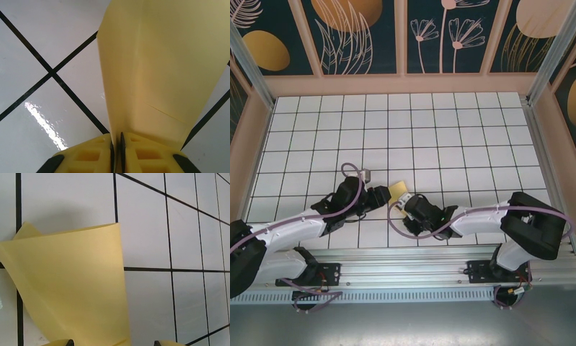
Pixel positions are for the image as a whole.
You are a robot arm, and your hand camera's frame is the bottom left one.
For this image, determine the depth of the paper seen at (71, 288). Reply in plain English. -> Measured from the camera, the paper seen at (71, 288) is 168 mm away.
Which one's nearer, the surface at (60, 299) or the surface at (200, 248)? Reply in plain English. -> Looking at the surface at (60, 299) and the surface at (200, 248), what sits nearer the lens is the surface at (60, 299).
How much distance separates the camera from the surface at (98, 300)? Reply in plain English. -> The z-distance from the camera to the surface at (98, 300) is 181 mm.
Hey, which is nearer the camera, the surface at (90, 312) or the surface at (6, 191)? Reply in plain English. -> Of the surface at (90, 312) and the surface at (6, 191), the shallower in depth is the surface at (6, 191).
